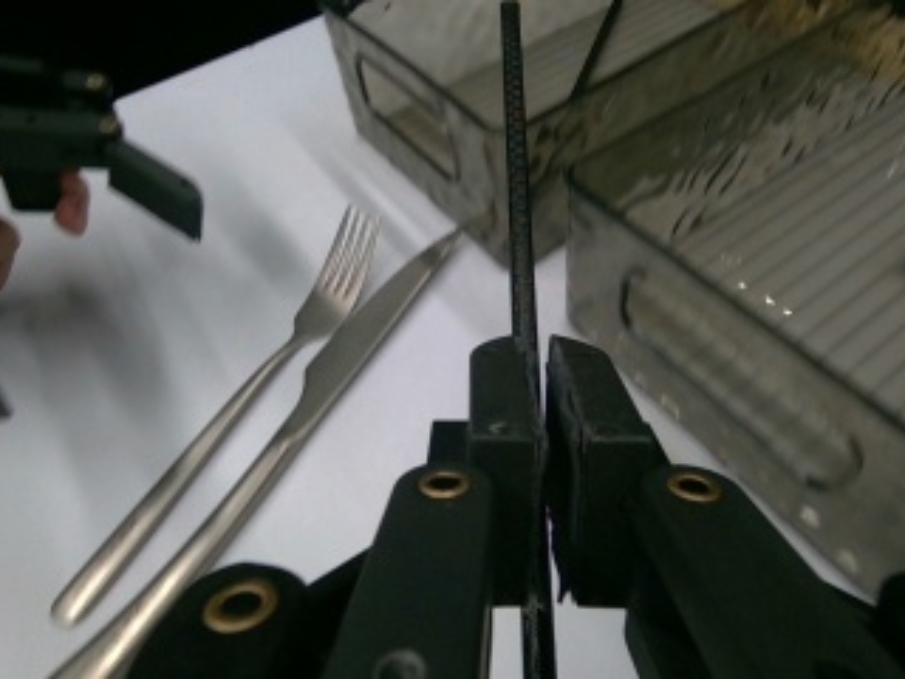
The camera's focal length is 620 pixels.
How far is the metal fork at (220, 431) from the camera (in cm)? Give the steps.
Physical size ≈ 20.4 cm
Endpoints: (78, 622), (378, 221)
Size in the image = √((378 - 78)² + (622 - 221)²) = 501 px
Depth = focal length · physical size / size in the image = 620 · 20.4 / 501 = 25.2 cm
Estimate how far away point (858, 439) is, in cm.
15.0
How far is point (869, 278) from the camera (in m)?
0.25
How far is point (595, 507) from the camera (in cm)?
7.2
